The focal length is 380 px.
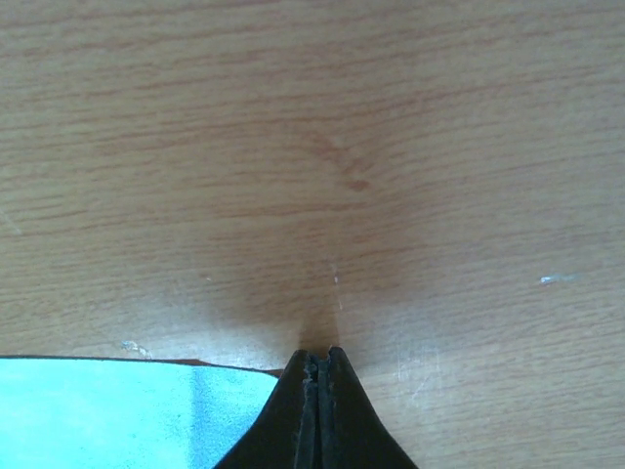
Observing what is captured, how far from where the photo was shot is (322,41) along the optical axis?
0.247 ft

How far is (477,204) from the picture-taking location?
0.085 metres

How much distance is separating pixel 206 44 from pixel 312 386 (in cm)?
7.3

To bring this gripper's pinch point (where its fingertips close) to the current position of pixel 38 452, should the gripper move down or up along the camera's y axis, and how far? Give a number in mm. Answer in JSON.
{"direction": "down", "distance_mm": 27}

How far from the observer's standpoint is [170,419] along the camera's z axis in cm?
10.0

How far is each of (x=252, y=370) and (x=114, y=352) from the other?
0.114 feet

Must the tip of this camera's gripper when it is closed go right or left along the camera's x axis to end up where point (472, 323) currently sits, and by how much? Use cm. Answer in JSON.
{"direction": "right", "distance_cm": 3.8}

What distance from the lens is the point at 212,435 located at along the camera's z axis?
0.330 ft

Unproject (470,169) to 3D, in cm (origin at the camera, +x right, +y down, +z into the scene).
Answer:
(3.4, -1.4, 8.3)

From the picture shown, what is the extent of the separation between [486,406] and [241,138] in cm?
9.2

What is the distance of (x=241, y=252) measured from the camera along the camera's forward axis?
0.088 meters

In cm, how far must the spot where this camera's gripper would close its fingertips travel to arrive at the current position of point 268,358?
1.3

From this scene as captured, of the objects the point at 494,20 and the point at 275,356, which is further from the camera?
the point at 275,356

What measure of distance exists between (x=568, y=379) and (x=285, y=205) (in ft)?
0.281

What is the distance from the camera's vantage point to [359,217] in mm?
86

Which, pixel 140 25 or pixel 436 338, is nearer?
pixel 140 25

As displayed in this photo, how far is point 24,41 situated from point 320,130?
0.061m

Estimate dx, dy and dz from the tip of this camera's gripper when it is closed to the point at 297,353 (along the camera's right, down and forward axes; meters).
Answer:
(-0.005, -0.005, -0.007)

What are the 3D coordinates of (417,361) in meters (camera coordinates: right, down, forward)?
(0.027, 0.032, 0.096)

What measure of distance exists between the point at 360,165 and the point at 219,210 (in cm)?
3.3

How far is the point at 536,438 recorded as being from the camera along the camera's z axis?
0.339 ft

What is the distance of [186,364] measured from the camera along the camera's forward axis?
96 mm

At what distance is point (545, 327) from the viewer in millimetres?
94

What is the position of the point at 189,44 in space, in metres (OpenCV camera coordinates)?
(-0.024, -0.037, 0.075)

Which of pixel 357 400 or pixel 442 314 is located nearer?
pixel 357 400
